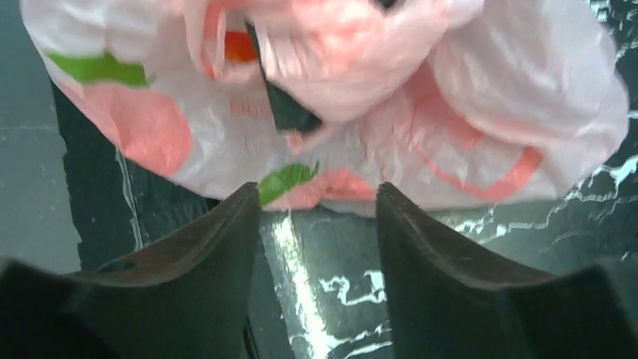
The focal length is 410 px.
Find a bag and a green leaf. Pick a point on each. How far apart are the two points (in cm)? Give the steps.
Bag: at (460, 86), depth ≈ 17.8 cm
Green leaf: at (96, 68), depth ≈ 16.0 cm
Difference in the image plane ≈ 15.0 cm
Depth difference = 17.8 - 16.0 = 1.8 cm
Total distance = √(difference in the image plane² + depth difference²) = √(15.0² + 1.8²) = 15.1 cm
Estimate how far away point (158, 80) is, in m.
0.18
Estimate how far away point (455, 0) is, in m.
0.12
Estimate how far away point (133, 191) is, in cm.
34.6
